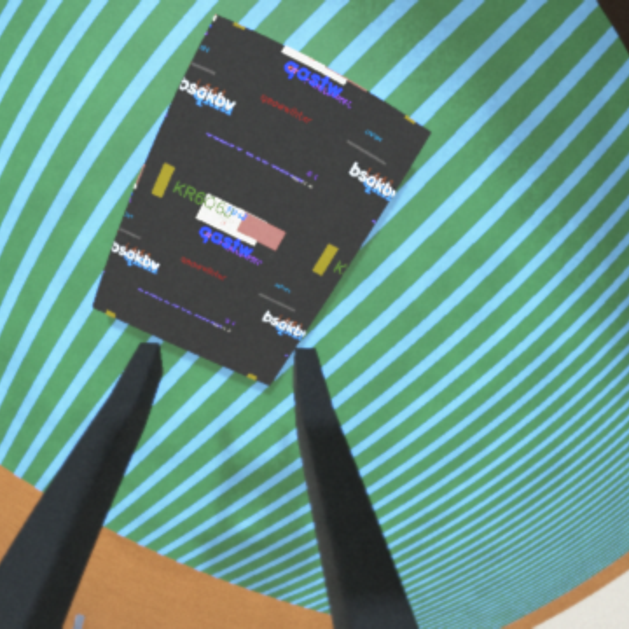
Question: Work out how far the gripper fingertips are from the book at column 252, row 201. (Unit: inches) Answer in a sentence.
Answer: The book at column 252, row 201 lies roughly 5.1 in from the fingertips.

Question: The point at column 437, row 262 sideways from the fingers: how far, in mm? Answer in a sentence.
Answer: In the left-right direction, the point at column 437, row 262 is displaced from the claw by 128 mm to the right.

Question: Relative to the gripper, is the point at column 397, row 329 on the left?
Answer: no

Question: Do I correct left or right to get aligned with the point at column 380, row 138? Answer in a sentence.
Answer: From the hand's current position, the point at column 380, row 138 is to the right.

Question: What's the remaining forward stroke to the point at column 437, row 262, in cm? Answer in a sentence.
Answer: The fingertips would draw level with the point at column 437, row 262 after a forward move of 15.5 cm.

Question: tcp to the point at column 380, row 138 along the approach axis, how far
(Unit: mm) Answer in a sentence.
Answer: The fingertips would draw level with the point at column 380, row 138 after a forward move of 130 mm.

